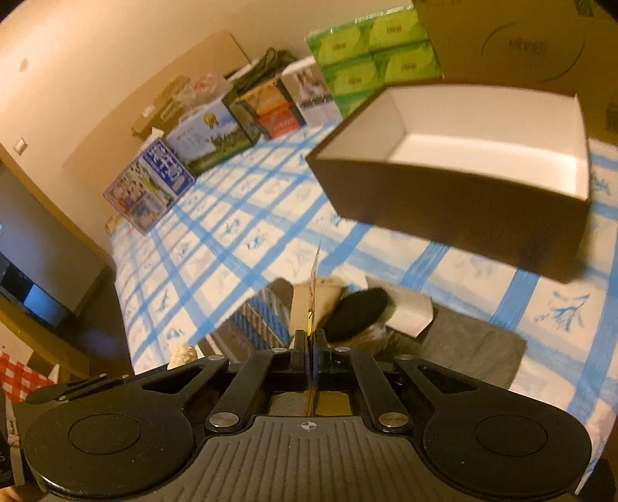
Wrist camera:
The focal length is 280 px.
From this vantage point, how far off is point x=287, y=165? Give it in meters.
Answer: 0.661 meters.
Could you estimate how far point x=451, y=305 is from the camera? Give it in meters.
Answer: 0.280 meters.
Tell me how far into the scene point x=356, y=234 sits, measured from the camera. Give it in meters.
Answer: 0.414 meters.
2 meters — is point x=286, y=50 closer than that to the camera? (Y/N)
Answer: Y.
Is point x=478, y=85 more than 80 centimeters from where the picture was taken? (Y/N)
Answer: N.
